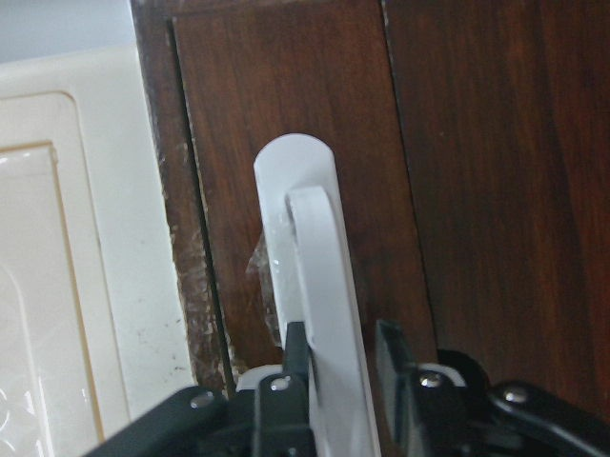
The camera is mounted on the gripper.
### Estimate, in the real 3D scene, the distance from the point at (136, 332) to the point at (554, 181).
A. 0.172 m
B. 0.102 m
A.

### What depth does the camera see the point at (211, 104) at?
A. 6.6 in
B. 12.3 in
A.

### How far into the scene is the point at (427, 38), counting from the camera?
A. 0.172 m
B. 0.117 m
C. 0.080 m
A.

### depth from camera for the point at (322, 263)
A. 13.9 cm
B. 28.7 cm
A.

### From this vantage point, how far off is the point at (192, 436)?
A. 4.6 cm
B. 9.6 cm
B.

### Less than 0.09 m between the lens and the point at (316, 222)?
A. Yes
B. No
B.

